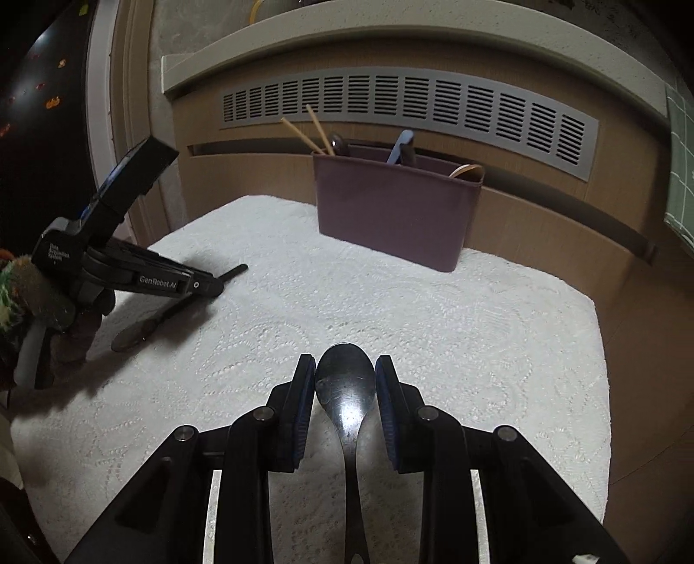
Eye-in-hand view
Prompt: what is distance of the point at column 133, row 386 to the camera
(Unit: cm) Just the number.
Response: 15.2

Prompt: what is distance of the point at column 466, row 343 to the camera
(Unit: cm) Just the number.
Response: 19.8

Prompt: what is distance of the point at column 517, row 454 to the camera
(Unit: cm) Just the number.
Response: 5.1

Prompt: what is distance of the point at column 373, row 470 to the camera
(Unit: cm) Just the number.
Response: 12.7

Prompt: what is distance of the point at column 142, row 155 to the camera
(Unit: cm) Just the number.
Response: 11.6

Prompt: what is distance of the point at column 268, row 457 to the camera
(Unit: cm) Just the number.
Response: 6.2

